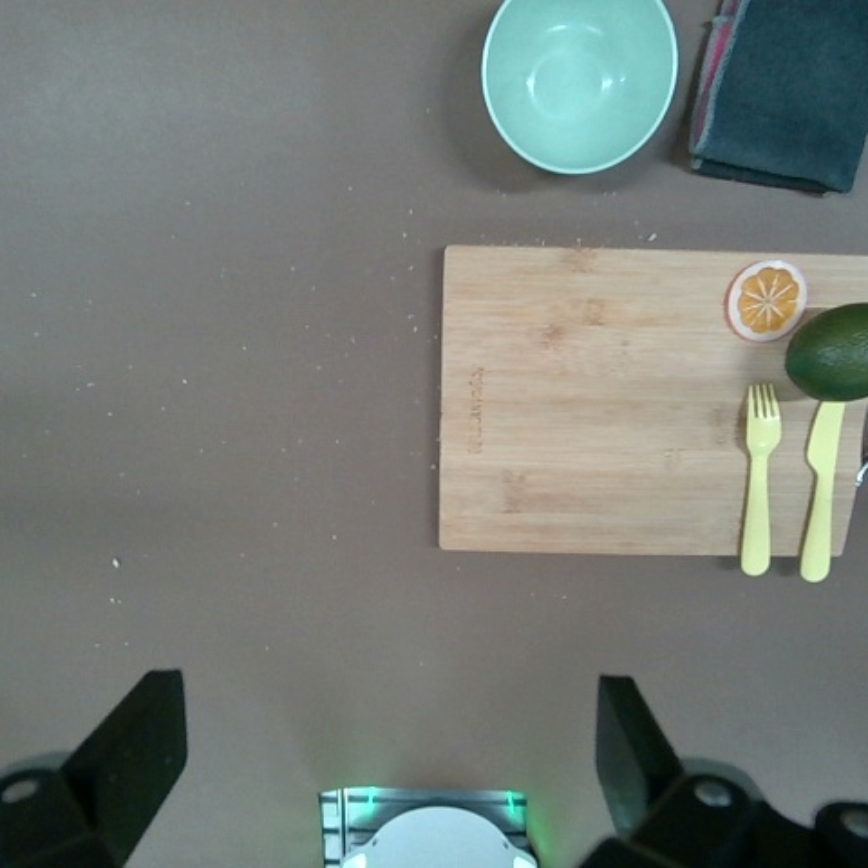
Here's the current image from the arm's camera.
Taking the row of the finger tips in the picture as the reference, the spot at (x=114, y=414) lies above it.
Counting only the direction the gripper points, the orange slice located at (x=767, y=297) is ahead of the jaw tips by 13.7 in.
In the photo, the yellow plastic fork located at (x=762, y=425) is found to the right of the gripper.
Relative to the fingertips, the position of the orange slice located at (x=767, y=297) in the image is higher.
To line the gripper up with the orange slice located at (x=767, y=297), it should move 9.7 in to the right and 4.7 in up.
